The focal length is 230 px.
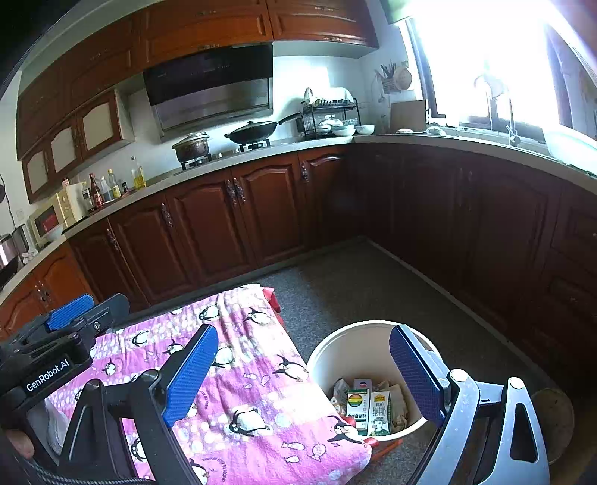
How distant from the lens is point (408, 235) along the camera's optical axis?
1188mm

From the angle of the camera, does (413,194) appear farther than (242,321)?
Yes

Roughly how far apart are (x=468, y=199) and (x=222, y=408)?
103.0cm

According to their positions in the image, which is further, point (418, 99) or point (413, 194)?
point (418, 99)

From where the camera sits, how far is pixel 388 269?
1.367 metres

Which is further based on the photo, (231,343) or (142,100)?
(142,100)

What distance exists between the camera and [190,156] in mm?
1215

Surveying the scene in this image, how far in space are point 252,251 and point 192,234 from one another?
0.388 metres

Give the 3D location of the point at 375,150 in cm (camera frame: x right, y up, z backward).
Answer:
(43.4, 65.9, -116.4)

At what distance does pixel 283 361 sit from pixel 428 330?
2.825 ft

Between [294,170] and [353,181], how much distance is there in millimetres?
426

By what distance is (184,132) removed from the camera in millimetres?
1371

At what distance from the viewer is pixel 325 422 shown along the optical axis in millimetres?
214

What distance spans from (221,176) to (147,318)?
103.5cm

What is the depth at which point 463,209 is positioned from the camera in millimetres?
767

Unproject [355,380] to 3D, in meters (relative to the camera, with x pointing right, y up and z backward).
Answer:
(0.142, -0.300, -0.536)

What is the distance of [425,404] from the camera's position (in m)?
0.070

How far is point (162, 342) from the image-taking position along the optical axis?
40.6 cm

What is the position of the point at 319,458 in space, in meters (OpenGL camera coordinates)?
(0.019, -0.188, -0.165)

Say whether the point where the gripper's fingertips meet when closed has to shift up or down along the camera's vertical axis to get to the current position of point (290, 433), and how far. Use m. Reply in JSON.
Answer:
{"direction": "down", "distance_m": 0.149}

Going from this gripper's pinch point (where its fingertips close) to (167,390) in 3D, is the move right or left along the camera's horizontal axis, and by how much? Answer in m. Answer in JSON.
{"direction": "left", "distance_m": 0.050}

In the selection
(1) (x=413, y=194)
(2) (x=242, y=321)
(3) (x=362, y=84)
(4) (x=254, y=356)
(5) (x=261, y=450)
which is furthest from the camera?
(3) (x=362, y=84)

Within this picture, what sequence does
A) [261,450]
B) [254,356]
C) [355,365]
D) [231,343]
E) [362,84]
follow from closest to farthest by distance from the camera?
[261,450] → [254,356] → [231,343] → [355,365] → [362,84]

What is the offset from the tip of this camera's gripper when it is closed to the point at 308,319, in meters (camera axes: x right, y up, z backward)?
(0.038, -0.241, -1.019)

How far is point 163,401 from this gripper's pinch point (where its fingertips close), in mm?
85

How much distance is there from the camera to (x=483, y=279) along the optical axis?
2.520 ft

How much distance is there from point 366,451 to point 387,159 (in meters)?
1.275
